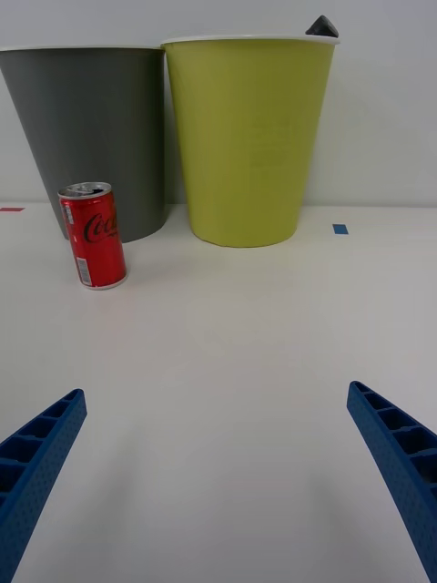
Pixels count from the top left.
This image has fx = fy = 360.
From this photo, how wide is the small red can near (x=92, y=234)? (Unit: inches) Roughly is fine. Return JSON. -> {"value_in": 2}
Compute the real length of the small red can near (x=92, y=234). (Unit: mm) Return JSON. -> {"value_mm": 110}
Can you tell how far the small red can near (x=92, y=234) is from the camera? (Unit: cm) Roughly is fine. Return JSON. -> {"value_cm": 35}
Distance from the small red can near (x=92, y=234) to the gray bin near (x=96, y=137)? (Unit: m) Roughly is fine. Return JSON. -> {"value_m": 0.14}
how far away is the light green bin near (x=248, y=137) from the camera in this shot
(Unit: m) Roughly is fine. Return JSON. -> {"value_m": 0.39}
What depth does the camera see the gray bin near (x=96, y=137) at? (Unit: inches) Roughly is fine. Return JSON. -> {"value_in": 16}
